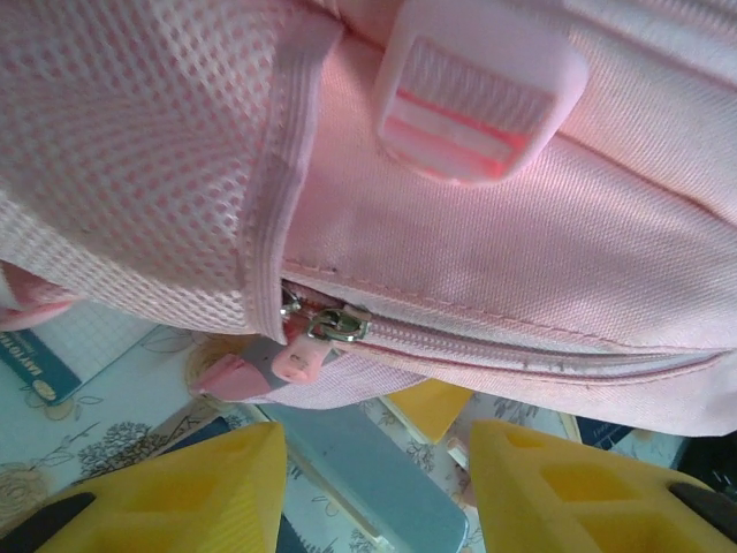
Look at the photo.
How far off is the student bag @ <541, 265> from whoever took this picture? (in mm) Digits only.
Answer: 104
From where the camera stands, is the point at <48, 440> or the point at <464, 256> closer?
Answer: point at <464, 256>
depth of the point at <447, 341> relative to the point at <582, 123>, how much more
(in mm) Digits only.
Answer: 22
